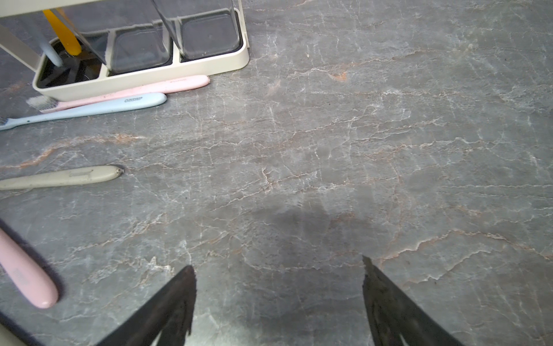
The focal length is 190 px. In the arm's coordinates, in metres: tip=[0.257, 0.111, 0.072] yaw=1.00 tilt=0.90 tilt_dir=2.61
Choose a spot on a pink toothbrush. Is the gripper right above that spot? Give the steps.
Pink toothbrush: at (187, 83)
Going straight down, the gripper lands at: (282, 273)
Error right in the picture ~ -0.105 m
Error up in the picture ~ 0.174 m
Picture right, in the arm's axes = (cos(yaw), sin(yaw)) = (cos(1.00), sin(1.00)) = (0.540, 0.841)
Picture up, in the arm's axes = (-sin(yaw), cos(yaw)) = (-0.841, 0.540)
Move = error right * picture right + error up * picture up = -0.105 * (0.540, 0.841) + 0.174 * (-0.841, 0.540) = (-0.203, 0.006) m
Goal = tip + move = (0.257, 0.111) + (-0.203, 0.006) = (0.054, 0.117) m
Distance to move = sqrt((-0.203)**2 + 0.006**2) = 0.203 m
Lined up (within 0.02 m)? 0.203 >= 0.02, so no
